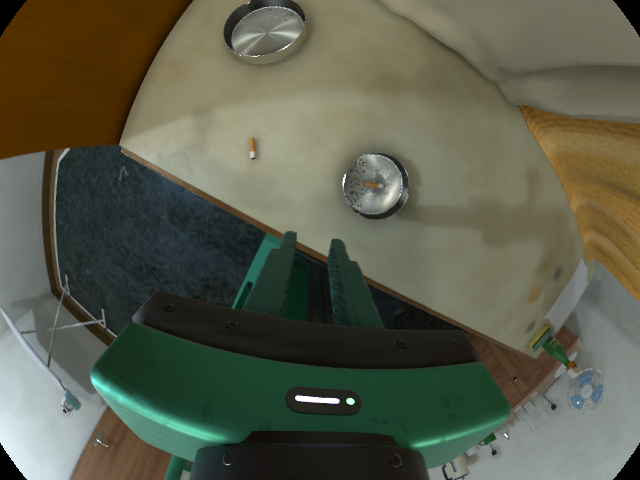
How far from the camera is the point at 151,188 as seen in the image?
3.454 ft

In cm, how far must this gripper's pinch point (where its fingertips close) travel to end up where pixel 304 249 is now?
16.1

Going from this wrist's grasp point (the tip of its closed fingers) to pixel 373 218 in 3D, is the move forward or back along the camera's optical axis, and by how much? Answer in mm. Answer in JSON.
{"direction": "forward", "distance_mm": 114}

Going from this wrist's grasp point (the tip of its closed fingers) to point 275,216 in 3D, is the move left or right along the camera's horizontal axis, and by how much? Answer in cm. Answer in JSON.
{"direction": "left", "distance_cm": 6.1}

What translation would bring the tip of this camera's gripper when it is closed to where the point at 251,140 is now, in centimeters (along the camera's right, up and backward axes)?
(-9.0, 14.8, -8.5)

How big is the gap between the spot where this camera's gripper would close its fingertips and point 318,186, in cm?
14.5

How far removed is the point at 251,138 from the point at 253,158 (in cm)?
3.0

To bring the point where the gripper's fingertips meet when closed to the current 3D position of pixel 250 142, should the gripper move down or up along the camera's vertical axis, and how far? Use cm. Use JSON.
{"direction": "up", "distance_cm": 14.5}

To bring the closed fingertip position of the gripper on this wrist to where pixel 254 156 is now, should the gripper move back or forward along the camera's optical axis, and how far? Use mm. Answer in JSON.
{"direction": "forward", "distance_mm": 94}

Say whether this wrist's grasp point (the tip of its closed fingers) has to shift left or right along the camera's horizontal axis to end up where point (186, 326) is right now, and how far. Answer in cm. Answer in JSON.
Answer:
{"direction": "left", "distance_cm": 3.5}

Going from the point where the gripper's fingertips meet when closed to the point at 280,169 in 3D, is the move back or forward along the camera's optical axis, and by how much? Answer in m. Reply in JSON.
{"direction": "forward", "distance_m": 0.108}

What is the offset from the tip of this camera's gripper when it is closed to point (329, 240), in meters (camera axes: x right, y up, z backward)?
(0.021, 0.006, -0.147)

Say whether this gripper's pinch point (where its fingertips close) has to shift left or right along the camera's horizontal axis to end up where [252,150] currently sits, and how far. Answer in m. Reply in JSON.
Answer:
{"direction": "left", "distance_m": 0.089}

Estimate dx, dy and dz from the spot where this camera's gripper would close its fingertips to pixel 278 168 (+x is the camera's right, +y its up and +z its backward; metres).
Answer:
(-0.053, 0.110, -0.108)

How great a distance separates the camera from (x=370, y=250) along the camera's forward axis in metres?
0.363

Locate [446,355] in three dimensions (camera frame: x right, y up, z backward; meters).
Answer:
(0.046, -0.042, -0.067)

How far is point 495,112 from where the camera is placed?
279 mm

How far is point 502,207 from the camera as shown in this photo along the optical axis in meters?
0.340
